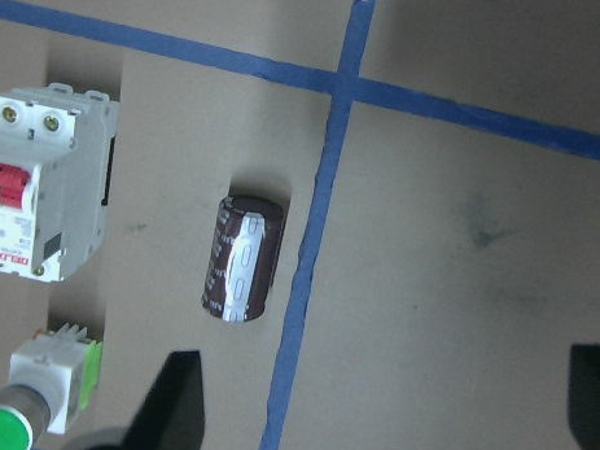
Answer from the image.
- jaw alignment to the capacitor located at <250, 222> (inches; positive means left and down): 2, -1
- the capacitor located at <250, 222> forward separation from the fingertips along the tool axis (inches): 4
